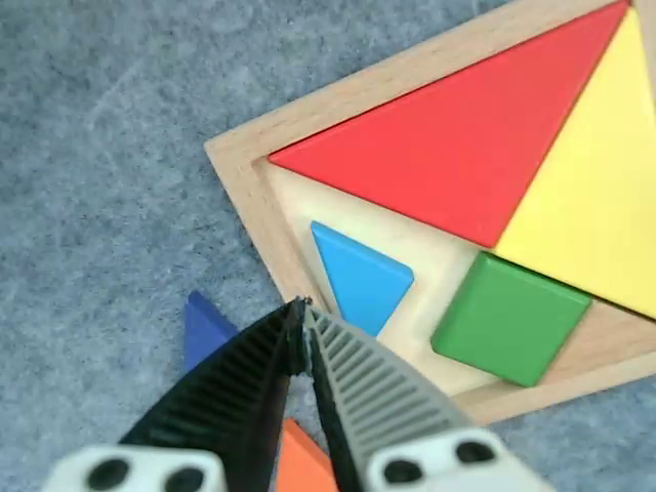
### Which is the closer of the two, the point at (x=75, y=447) or the point at (x=292, y=331)?
point at (x=292, y=331)

### Which is the closer of the two, the point at (x=98, y=469) or the point at (x=88, y=108)?
point at (x=98, y=469)

### Taking 0.069 meters as the threshold, is the point at (x=55, y=161) beyond it from the camera? (Y/N)
Y

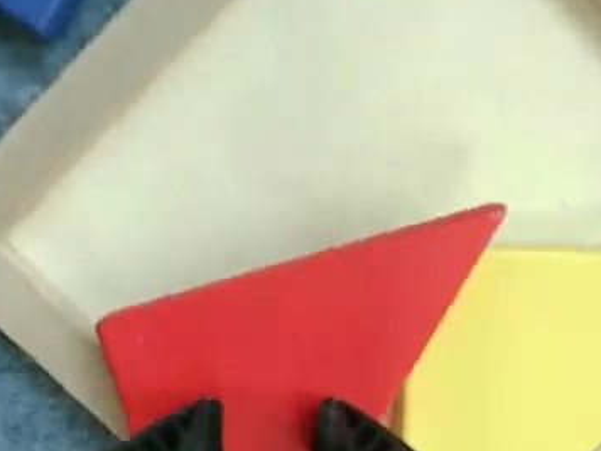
### Taking 0.3 meters as the threshold, is the point at (x=522, y=137) beyond it from the camera? (Y/N)
N

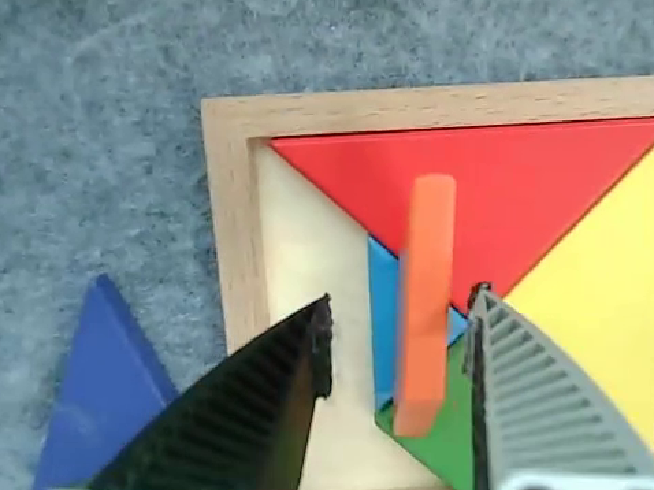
### Taking 0.2 meters as the threshold, is the point at (x=275, y=256) beyond it from the camera? (Y/N)
N

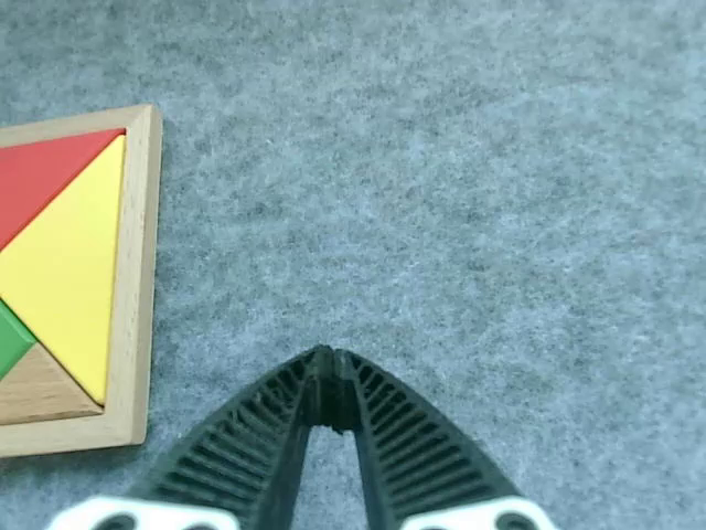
### Taking 0.13 meters as the threshold, is the point at (x=674, y=40) beyond it from the camera? (Y/N)
Y

